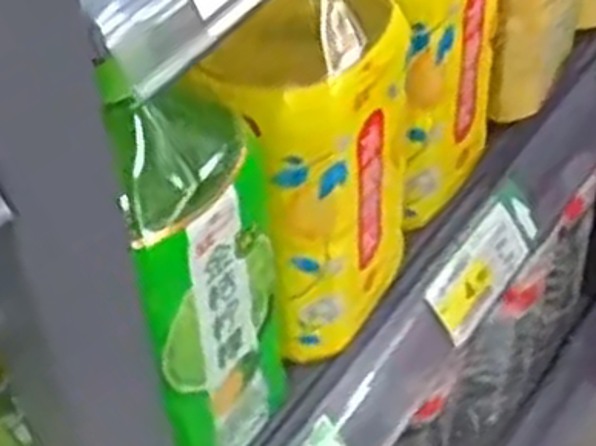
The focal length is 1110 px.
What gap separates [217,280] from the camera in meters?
0.39

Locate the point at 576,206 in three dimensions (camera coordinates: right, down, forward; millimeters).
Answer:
(210, -13, 845)

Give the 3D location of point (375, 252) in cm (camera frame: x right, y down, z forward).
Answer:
(3.3, 1.3, 48.5)

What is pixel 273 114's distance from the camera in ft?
1.32

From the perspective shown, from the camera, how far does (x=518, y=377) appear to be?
2.860 feet

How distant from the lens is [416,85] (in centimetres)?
48.6

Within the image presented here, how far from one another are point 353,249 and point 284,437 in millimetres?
87

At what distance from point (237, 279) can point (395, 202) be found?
111 millimetres

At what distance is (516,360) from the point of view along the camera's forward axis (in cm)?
85.4

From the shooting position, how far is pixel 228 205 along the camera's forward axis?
0.38 metres

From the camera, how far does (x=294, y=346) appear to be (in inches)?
18.96

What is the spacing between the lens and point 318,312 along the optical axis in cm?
47.5

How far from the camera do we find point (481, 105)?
1.810 feet

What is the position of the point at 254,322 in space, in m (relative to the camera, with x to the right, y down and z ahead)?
(-0.017, 0.038, 0.430)

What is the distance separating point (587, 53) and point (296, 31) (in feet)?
0.93

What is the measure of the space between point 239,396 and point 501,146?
0.714 ft

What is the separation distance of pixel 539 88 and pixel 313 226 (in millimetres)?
203

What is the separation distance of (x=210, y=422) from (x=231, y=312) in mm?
50
